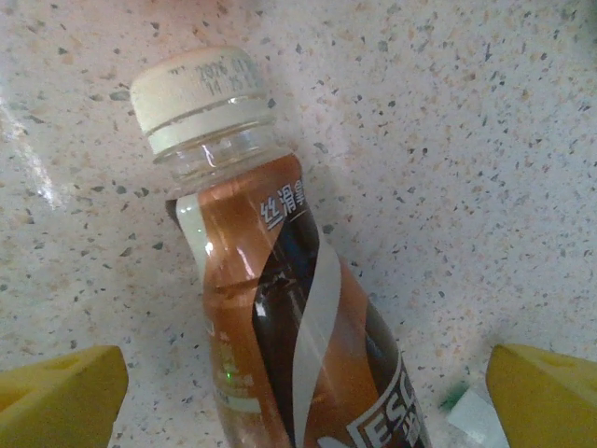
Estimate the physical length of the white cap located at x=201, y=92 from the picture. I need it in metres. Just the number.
0.03

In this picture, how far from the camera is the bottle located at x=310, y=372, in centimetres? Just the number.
8

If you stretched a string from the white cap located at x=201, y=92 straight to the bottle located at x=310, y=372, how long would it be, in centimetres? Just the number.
7

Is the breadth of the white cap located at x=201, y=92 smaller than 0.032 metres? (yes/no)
yes

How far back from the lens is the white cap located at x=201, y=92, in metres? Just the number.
0.08

